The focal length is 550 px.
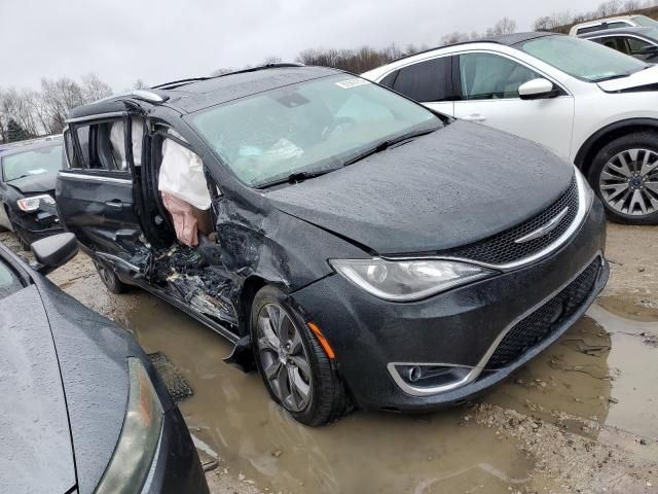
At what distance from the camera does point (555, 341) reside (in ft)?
8.45

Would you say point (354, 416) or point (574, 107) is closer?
point (354, 416)

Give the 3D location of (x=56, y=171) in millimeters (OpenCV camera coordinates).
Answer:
(-4327, -1198, 8750)

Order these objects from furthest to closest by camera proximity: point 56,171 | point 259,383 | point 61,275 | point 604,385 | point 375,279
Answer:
point 56,171
point 61,275
point 259,383
point 604,385
point 375,279

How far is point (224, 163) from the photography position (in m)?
3.08

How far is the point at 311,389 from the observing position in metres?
2.63

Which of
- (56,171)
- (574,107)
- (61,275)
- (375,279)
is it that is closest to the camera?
(375,279)

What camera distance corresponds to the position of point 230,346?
4.02 metres

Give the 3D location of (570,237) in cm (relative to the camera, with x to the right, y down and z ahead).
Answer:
(113, -5, 260)

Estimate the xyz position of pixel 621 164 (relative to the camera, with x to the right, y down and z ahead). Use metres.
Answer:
(2.39, -0.68, 4.51)

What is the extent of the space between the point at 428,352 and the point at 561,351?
1189 mm

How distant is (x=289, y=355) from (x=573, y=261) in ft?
4.72

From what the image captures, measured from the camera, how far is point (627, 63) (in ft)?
17.1

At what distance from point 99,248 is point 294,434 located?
9.31 feet

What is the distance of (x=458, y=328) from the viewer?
7.40 ft

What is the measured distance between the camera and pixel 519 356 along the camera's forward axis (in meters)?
2.49

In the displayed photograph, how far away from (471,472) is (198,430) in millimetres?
1542

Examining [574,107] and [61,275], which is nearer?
[574,107]

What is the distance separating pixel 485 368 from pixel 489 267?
45cm

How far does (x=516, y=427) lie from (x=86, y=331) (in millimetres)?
1932

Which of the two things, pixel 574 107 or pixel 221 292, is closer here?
pixel 221 292

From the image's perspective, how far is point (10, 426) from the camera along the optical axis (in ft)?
5.36

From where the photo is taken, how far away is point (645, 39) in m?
9.27
